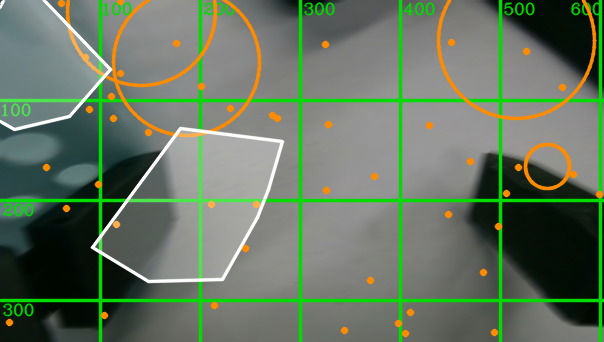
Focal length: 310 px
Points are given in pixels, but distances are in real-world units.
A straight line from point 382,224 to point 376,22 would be 8.8 centimetres long.
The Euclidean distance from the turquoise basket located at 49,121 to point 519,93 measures 14.8 centimetres.
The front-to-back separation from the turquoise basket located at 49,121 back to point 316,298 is 2.9 centimetres.
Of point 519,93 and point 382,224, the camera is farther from point 519,93.
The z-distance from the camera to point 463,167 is 10.6 centimetres.
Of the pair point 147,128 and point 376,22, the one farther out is point 376,22.
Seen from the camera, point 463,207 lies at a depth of 10.0 centimetres.
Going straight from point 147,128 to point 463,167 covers 11.1 centimetres.
